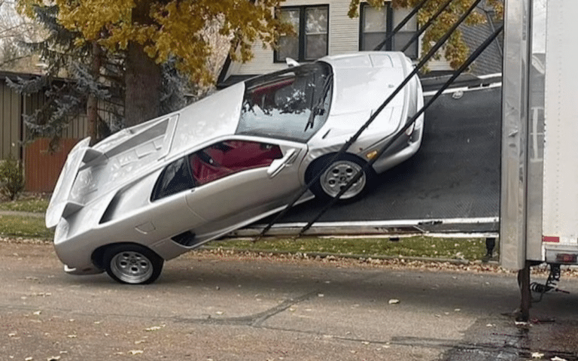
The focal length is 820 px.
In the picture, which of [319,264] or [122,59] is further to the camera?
[122,59]

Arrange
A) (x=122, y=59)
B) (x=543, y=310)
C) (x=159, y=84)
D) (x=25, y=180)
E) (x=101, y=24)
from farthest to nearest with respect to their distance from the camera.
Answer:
1. (x=25, y=180)
2. (x=122, y=59)
3. (x=159, y=84)
4. (x=101, y=24)
5. (x=543, y=310)

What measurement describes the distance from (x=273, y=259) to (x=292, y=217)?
400cm

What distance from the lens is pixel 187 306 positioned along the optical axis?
8.72 m

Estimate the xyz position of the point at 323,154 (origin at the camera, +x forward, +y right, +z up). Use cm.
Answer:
(877, 37, 28)

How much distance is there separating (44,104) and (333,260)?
14624 millimetres

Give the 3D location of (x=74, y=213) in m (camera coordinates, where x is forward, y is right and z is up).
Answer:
(9.66, -2.53, -0.39)

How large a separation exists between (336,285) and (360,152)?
223cm

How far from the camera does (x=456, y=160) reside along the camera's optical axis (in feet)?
29.5

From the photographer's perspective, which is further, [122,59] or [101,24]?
[122,59]

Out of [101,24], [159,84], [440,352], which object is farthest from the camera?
[159,84]

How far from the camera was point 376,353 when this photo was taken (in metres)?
6.80

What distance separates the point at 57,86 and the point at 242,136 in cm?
1839

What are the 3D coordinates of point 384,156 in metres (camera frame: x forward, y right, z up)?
(8.79, 1.02, 0.26)

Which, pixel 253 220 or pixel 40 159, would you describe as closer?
pixel 253 220

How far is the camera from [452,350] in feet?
22.7

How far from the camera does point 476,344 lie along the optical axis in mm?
7133

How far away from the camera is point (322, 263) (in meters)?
12.5

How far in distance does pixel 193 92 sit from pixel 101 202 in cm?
1776

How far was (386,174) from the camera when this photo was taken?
9.05 metres

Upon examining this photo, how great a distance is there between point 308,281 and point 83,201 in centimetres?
299

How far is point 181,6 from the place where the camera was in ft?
42.3

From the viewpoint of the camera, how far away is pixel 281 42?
2419 centimetres
